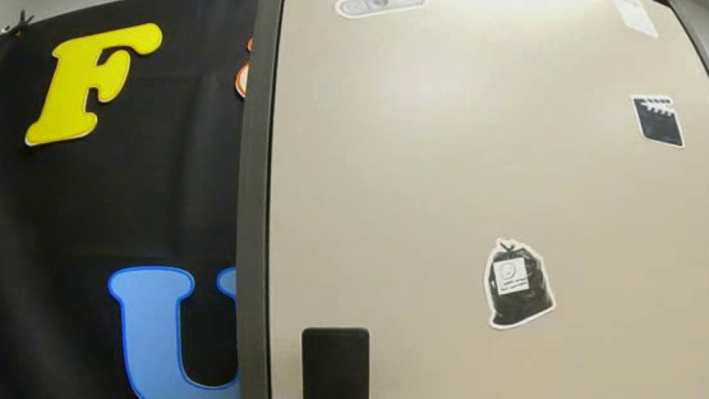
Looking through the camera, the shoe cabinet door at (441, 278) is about 20.8 cm away.
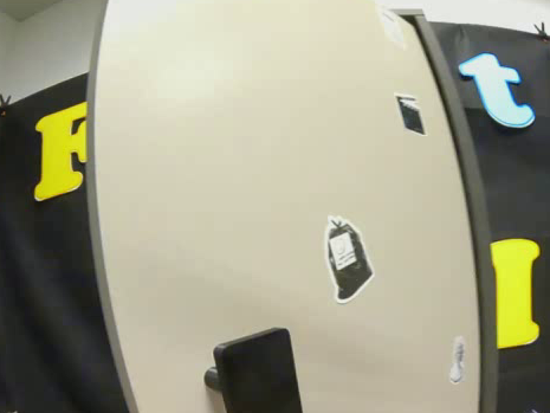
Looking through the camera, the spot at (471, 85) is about 92.4 cm away.
